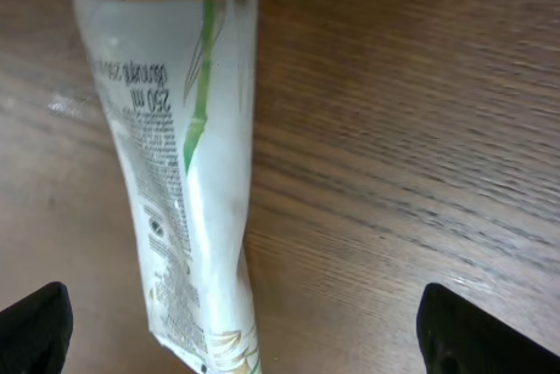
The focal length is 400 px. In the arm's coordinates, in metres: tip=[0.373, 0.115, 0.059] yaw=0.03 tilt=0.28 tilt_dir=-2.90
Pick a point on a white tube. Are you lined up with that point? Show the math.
White tube: at (171, 46)
Where the gripper would land: (286, 172)
Gap right in the picture ≈ -0.026 m
Gap up in the picture ≈ 0.054 m
Picture right, in the arm's axes = (cos(yaw), sin(yaw)) = (cos(0.03), sin(0.03)) = (1.000, 0.030)
Picture up, in the arm's axes = (-sin(yaw), cos(yaw)) = (-0.030, 1.000)
Move = gap right × picture right + gap up × picture up = -0.026 × (1.000, 0.030) + 0.054 × (-0.030, 1.000) = (-0.028, 0.053) m
Target = tip + move = (0.373, 0.115) + (-0.028, 0.053) = (0.345, 0.168) m
Distance to move = √((-0.028)² + 0.053²) = 0.060 m
Lined up (within 0.02 m)? 0.060 ≥ 0.02, so no
